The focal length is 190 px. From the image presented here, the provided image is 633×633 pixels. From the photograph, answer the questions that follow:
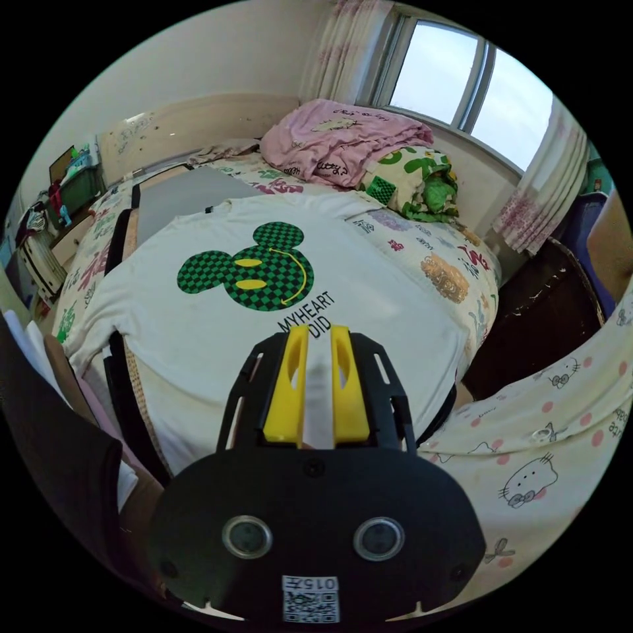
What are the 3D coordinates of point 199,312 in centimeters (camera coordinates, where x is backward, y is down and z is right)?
(-30.7, -2.0, -22.5)

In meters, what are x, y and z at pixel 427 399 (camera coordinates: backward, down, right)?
(-0.296, 0.142, 0.202)

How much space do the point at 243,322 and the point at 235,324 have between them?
0.015m

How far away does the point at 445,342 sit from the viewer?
377 mm

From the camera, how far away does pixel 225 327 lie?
0.303 metres

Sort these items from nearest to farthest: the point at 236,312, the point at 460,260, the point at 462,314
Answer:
the point at 236,312 < the point at 462,314 < the point at 460,260

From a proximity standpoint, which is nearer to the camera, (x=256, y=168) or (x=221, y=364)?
(x=221, y=364)

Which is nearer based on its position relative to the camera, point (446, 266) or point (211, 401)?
point (211, 401)

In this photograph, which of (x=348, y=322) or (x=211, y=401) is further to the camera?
(x=348, y=322)

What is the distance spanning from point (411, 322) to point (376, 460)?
390 mm

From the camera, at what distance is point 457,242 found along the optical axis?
2.518 feet

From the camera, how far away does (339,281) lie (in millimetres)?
408

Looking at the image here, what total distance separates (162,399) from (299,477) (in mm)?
307

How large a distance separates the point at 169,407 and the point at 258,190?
809 mm

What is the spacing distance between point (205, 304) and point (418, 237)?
790 mm

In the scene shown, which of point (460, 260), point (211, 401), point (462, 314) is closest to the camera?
point (211, 401)

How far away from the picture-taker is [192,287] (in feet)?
1.099

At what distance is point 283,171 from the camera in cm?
85.1

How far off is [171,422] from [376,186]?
108.0 cm

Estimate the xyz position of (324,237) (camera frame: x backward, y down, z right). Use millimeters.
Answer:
(-494, -241, 16)

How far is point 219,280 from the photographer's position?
35.2cm

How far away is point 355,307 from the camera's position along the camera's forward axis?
1.238 feet

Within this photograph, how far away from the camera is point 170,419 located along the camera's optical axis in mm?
206
